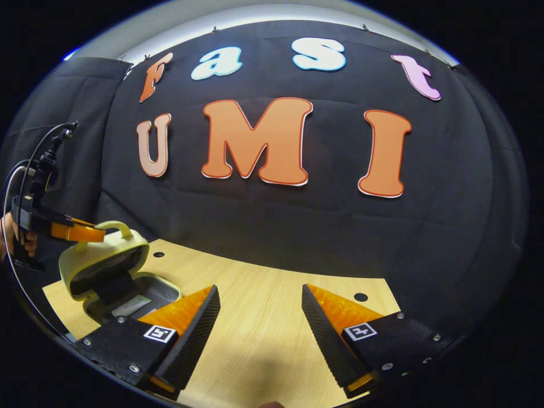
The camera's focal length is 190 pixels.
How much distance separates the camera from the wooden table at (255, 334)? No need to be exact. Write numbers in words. Thirty-eight centimetres
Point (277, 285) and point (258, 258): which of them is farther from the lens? Point (258, 258)
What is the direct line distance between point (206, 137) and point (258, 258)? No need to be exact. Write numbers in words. Fifty-four centimetres
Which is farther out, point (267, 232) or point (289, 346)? Point (267, 232)
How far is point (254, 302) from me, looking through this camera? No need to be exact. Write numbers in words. Fifty-two centimetres
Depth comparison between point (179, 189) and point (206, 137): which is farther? Point (179, 189)
